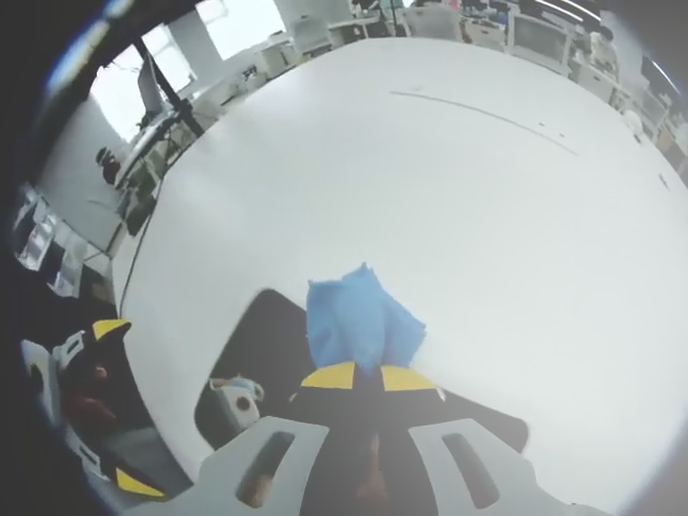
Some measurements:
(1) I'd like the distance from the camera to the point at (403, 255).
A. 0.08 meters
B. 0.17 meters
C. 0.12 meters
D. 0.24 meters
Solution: B
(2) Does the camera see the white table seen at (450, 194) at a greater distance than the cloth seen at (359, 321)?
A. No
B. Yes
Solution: B
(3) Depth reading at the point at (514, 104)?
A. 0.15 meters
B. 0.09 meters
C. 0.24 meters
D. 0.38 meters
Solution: C
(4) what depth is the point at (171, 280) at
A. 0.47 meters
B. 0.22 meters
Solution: B
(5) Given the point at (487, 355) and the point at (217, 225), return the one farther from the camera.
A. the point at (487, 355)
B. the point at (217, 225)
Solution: B
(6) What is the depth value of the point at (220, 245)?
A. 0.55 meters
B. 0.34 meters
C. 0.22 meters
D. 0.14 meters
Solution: C
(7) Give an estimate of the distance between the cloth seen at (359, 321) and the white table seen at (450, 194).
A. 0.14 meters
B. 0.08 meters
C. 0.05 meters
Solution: A
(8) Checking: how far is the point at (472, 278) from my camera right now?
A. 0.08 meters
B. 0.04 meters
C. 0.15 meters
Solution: C
